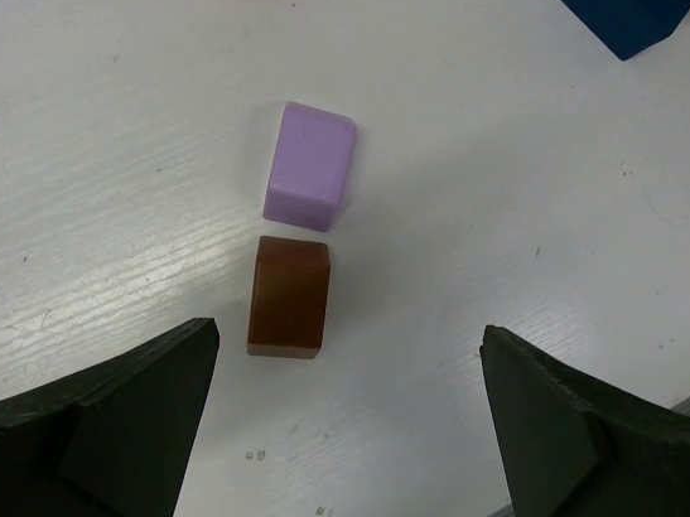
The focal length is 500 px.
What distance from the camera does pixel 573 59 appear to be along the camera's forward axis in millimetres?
244

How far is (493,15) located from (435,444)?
20.7 centimetres

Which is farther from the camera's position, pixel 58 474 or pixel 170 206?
pixel 170 206

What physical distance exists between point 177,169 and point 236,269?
0.160ft

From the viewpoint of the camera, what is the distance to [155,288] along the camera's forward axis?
0.212m

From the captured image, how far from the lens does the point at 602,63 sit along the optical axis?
246 millimetres

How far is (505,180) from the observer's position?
23.8 cm

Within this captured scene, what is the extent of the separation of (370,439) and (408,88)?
16.4cm

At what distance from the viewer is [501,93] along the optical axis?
238 mm

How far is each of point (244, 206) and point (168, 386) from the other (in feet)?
0.375

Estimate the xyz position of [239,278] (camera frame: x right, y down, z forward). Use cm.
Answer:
(-4.6, 0.9, 21.8)

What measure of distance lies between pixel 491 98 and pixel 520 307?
101 millimetres

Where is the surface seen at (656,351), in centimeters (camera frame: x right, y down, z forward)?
(16.5, 4.9, 25.2)

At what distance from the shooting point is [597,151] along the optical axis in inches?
9.68

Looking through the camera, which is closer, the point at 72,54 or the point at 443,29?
the point at 72,54

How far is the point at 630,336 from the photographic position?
0.249 metres

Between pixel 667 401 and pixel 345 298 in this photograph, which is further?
pixel 667 401

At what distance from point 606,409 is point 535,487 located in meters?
0.030

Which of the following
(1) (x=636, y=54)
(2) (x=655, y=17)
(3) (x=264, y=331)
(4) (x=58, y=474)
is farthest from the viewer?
(1) (x=636, y=54)

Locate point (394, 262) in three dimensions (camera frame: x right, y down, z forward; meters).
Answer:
(0.023, 0.002, 0.229)

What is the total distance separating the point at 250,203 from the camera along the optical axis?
0.219 metres

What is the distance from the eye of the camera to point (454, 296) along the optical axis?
234mm

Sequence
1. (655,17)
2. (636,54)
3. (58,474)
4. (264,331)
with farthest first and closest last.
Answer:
1. (636,54)
2. (655,17)
3. (264,331)
4. (58,474)
